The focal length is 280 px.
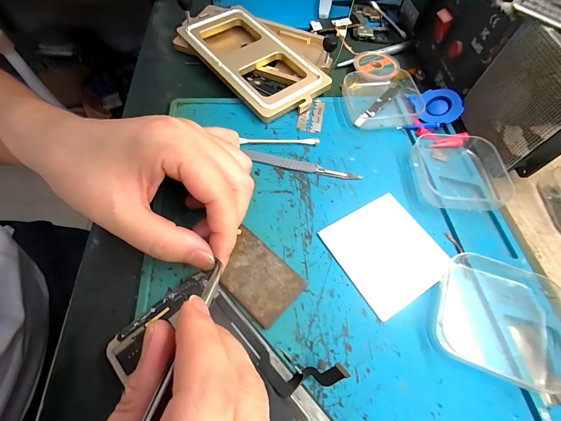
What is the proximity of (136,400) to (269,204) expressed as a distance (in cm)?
13.4

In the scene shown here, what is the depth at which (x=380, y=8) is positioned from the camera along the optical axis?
34.3cm

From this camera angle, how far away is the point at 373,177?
0.221 m

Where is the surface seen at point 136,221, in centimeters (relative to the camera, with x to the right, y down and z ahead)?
(-7.6, 0.6, 14.9)

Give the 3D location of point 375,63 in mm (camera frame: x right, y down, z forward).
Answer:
(97, -149, 285)

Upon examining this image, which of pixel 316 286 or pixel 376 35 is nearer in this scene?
pixel 316 286

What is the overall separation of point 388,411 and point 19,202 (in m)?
0.479

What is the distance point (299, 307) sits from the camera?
0.168 metres

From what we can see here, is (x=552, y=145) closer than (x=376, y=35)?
Yes

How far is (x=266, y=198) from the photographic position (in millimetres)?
207

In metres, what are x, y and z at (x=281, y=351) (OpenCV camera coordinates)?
(0.001, 0.078, 0.155)

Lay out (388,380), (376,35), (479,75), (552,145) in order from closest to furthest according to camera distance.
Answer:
(388,380) < (552,145) < (479,75) < (376,35)

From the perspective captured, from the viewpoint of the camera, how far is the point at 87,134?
0.150 metres

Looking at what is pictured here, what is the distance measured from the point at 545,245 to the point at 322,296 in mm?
171

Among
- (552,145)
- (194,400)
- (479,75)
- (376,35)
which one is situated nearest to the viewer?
(194,400)

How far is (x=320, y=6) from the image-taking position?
0.333m

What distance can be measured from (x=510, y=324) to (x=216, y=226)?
18.2 centimetres

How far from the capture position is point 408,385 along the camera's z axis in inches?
5.91

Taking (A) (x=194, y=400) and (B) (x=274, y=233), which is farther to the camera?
(B) (x=274, y=233)

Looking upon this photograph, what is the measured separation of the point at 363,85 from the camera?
271 mm

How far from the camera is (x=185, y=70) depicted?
283 mm

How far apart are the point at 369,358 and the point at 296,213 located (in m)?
0.099

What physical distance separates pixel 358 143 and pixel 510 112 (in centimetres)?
10.6
